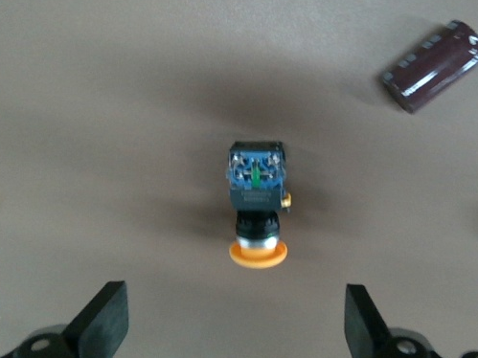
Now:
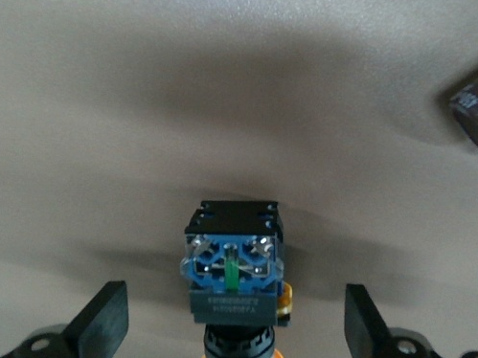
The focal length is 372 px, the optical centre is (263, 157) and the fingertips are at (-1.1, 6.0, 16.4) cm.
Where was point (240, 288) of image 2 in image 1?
[260, 186]
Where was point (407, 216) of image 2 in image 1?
[361, 151]
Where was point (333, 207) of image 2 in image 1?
[316, 145]
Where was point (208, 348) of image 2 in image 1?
[239, 229]
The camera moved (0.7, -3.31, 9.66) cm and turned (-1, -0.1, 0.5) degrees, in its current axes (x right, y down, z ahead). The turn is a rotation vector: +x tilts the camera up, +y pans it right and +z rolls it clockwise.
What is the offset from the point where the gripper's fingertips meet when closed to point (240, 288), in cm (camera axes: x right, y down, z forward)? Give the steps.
Same point in image 1: (260, 186)
Lens distortion: small
With the camera's turn undone = (260, 186) rotated by (1, 0.1, -0.5) degrees = (261, 179)
Parallax in y = 179 − 288 = -109 px
Pixels from centre = 179 − 157 = 22 px
Depth = (focal length × move down − pixels from centre × move ahead) ÷ parallax = (372 × (-3.31) − 22 × 9.66) ÷ (-109) = (-1231.32 − 212.52) ÷ (-109) = -1443.84 ÷ (-109) = 13.2 cm
Right of the camera = (x − centre x) × depth ÷ focal length = (240 − 263) × 13.2 ÷ 372 = -0.8 cm
Down from the camera = (y − centre y) × depth ÷ focal length = (288 − 157) × 13.2 ÷ 372 = 4.6 cm
From the fingertips = (right, down, depth) − fingertips = (-0.8, 4.6, 13.2) − (-1.1, 6.0, 16.4) = (0.3, -1.4, -3.2) cm
Is that point where the fingertips would close? maybe
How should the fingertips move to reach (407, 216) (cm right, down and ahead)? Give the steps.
Same point in image 1: (361, 151)
Lens distortion: small
With the camera's turn undone = (361, 151) rotated by (1, 0.1, -0.5) degrees = (362, 144)
Parallax in y = 144 − 216 = -72 px
Pixels from centre = 144 − 157 = -13 px
Depth = (focal length × move down − pixels from centre × move ahead) ÷ parallax = (372 × (-3.31) − (-13) × 9.66) ÷ (-72) = (-1231.32 − (-125.58)) ÷ (-72) = -1105.74 ÷ (-72) = 15.4 cm
Right of the camera = (x − centre x) × depth ÷ focal length = (407 − 263) × 15.4 ÷ 372 = 6.0 cm
Down from the camera = (y − centre y) × depth ÷ focal length = (216 − 157) × 15.4 ÷ 372 = 2.4 cm
From the fingertips = (right, down, depth) − fingertips = (6.0, 2.4, 15.4) − (-1.1, 6.0, 16.4) = (7.1, -3.6, -1.0) cm
Is that point where the fingertips would close? no
